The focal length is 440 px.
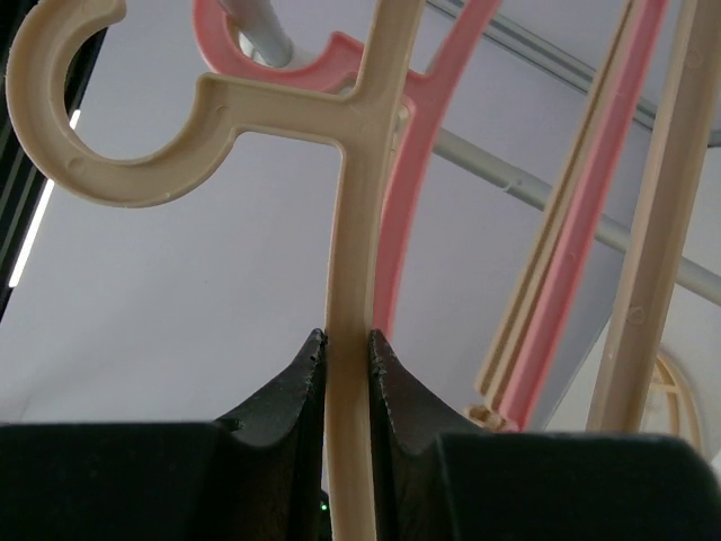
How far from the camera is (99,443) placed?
3.4cm

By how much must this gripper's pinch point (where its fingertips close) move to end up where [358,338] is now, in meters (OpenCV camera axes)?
(0.003, 0.000, -0.014)

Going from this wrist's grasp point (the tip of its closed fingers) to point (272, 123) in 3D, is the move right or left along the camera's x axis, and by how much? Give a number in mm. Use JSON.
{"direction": "left", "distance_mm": 23}

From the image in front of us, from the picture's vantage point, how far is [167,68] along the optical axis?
0.676m

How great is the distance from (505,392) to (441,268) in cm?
54.8

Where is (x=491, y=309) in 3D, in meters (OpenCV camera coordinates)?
(0.234, 0.063, 0.786)

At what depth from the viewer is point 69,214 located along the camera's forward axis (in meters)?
0.714

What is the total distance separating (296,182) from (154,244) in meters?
0.258

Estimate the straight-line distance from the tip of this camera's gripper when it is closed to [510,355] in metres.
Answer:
0.117

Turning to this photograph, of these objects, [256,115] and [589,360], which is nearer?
[256,115]

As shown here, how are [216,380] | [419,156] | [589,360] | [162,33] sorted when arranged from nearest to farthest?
1. [419,156]
2. [162,33]
3. [589,360]
4. [216,380]

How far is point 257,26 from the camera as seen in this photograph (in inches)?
9.27

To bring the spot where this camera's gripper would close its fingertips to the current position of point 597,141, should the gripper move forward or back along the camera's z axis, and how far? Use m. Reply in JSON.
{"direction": "forward", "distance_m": 0.079}

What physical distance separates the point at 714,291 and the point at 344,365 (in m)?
0.415

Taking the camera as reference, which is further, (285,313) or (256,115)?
(285,313)

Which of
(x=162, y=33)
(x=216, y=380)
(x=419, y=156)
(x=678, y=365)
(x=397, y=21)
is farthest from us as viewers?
(x=216, y=380)

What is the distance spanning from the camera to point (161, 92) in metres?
0.683

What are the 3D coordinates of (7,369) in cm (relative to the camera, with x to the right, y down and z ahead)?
(-61.3, 16.5, 75.7)

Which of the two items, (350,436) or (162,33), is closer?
(350,436)

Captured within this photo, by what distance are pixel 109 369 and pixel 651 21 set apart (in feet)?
2.803

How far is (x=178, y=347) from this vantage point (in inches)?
30.18

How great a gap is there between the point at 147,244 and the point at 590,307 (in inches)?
30.65

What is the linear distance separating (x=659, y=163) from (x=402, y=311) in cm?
64.6

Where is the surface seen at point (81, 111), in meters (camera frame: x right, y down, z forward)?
(-0.435, -0.255, 0.681)

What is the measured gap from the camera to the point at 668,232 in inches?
5.38

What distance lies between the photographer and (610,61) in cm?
23.1

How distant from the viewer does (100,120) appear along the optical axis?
2.250 ft
